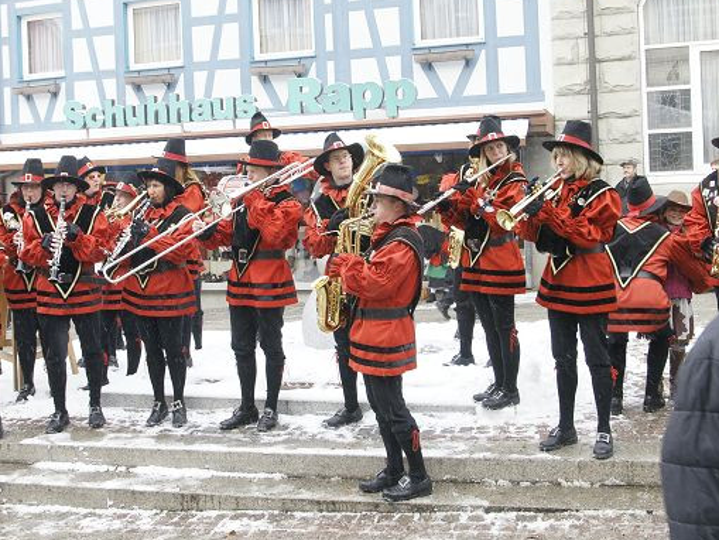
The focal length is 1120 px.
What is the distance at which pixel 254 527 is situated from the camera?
22.2 ft

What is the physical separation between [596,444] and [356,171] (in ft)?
8.03

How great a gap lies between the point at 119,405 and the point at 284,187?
2.64m

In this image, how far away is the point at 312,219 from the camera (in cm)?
858

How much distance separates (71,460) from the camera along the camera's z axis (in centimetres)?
822

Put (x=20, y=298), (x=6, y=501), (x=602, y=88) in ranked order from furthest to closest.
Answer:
(x=602, y=88) → (x=20, y=298) → (x=6, y=501)

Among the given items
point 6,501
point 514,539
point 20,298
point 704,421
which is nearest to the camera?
point 704,421

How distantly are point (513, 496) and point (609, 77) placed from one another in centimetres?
1228

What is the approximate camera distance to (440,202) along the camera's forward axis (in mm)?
7879

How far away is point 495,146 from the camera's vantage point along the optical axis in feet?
26.1

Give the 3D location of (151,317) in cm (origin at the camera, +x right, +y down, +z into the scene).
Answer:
(-161, 37, 869)

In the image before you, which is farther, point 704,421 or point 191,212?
point 191,212

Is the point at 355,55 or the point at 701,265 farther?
the point at 355,55

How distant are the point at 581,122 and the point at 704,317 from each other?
21.4ft

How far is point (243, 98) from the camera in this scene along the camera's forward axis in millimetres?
19905

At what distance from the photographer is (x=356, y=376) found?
8709 mm

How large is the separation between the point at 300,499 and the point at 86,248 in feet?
9.75

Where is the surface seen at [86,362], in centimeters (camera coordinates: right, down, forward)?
(-222, 75, 908)

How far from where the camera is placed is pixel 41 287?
357 inches

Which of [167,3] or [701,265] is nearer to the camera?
[701,265]

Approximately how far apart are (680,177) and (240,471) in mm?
12070

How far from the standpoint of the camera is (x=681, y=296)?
8.62 metres

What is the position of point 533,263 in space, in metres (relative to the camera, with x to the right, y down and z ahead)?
(2.81, -0.10, 18.27)
